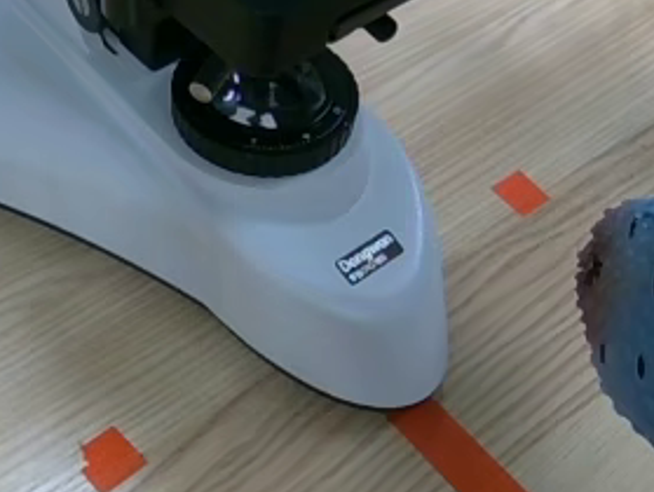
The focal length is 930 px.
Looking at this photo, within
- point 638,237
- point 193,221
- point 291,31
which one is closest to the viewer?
point 638,237

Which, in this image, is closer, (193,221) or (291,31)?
(291,31)

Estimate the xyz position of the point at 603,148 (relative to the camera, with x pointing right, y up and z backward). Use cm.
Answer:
(12.5, 4.5, -44.7)

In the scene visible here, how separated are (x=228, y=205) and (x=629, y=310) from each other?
20.2cm

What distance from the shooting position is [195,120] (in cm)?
30.5

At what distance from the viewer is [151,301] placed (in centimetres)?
35.7

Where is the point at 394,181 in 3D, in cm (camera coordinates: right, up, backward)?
(2.3, 2.3, -33.2)

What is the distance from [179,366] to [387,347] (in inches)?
3.14

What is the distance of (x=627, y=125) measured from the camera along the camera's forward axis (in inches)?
18.09

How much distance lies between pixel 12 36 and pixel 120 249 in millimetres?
97

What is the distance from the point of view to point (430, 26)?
19.29 inches

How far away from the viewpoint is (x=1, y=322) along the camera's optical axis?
34.2cm

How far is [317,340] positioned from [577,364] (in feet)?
0.376

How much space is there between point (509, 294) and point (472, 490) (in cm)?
9.0

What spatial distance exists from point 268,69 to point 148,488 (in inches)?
6.64

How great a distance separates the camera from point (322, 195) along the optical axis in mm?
315

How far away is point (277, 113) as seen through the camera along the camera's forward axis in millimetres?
305

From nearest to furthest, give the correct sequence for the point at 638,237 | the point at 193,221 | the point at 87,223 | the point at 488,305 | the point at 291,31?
the point at 638,237, the point at 291,31, the point at 193,221, the point at 87,223, the point at 488,305

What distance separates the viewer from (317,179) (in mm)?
315

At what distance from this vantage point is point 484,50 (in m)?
0.482

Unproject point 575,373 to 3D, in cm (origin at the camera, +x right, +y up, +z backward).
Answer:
(9.3, -4.9, -36.7)

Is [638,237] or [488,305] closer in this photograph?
[638,237]

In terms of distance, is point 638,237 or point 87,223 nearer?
point 638,237
